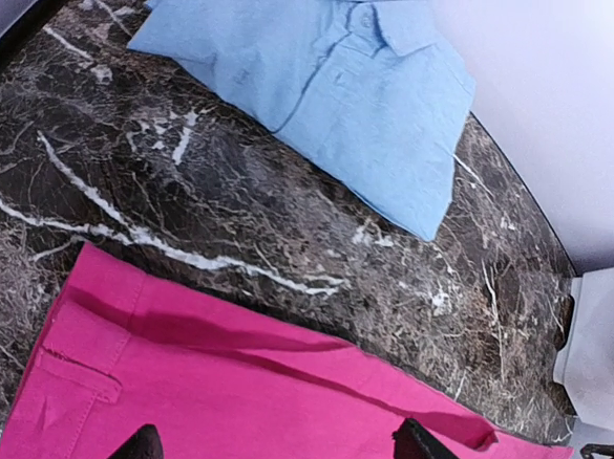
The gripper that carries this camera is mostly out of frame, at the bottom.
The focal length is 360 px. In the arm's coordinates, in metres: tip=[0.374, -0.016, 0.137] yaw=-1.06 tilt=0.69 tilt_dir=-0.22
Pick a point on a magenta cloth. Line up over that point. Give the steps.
Magenta cloth: at (270, 410)
Where the gripper would land: (181, 364)
Error right in the image ≈ 0.057 m
Error up in the image ≈ -0.038 m
Image right, in the arm's axes = (cos(yaw), sin(yaw)) = (cos(-1.06), sin(-1.06)) = (0.489, -0.872)
Image up, in the arm's axes = (-sin(yaw), cos(yaw)) = (0.872, 0.489)
Move = error right × image right + error up × image up = 0.057 × (0.489, -0.872) + (-0.038) × (0.872, 0.489) = (-0.005, -0.068) m
New position = tip + move = (0.374, -0.016) + (-0.005, -0.068) = (0.369, -0.084) m
Length of the move = √((-0.005)² + (-0.068)²) = 0.068 m
Lined up before moving (within 0.02 m)? 0.068 ≥ 0.02, so no
